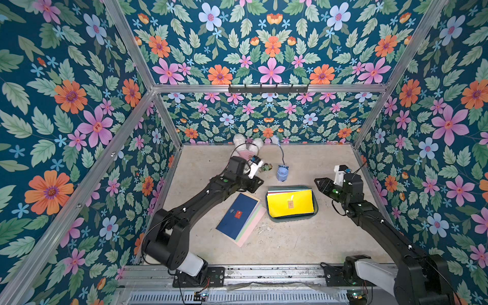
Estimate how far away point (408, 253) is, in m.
0.441
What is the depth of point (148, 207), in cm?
95.4
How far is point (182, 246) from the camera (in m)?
0.452
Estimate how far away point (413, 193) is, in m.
0.824
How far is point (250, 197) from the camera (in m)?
0.973
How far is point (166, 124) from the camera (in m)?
1.109
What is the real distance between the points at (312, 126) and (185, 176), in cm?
82.5
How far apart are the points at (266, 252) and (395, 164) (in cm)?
76.2
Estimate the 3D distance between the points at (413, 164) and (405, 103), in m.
0.288
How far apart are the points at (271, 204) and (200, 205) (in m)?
0.464
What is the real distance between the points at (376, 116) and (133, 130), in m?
1.263
